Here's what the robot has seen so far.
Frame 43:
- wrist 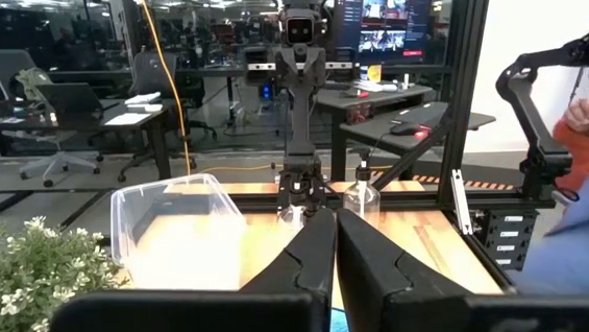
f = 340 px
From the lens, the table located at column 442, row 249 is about 0.69 metres away.
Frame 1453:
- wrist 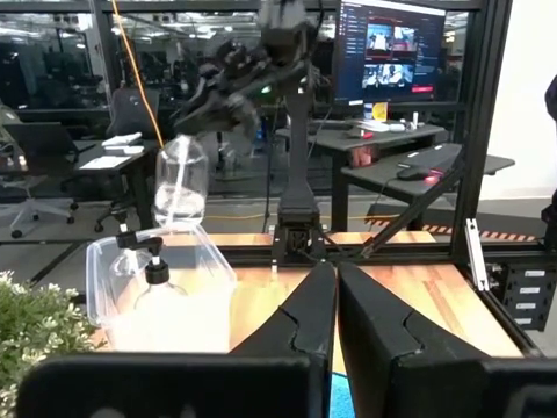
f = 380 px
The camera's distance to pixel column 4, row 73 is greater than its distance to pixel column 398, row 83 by 2.01 metres.
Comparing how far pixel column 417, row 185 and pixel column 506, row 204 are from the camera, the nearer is pixel column 417, row 185.
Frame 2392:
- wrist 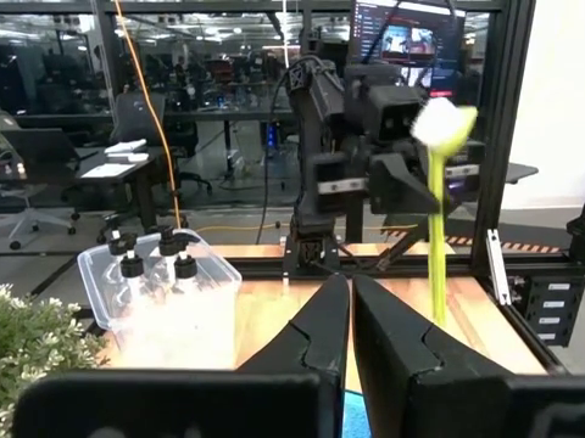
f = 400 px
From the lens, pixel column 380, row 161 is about 0.36 metres away.
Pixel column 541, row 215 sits 3.36 metres from the camera.
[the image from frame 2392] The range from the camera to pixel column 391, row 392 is 0.07 metres.
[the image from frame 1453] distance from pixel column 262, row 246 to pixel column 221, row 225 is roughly 2.24 metres
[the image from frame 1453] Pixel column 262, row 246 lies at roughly 0.90 metres from the camera.
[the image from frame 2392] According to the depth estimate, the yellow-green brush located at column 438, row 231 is 0.33 metres from the camera.
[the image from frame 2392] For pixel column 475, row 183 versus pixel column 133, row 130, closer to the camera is pixel column 475, row 183.
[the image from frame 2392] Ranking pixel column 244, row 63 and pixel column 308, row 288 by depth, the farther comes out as pixel column 244, row 63.
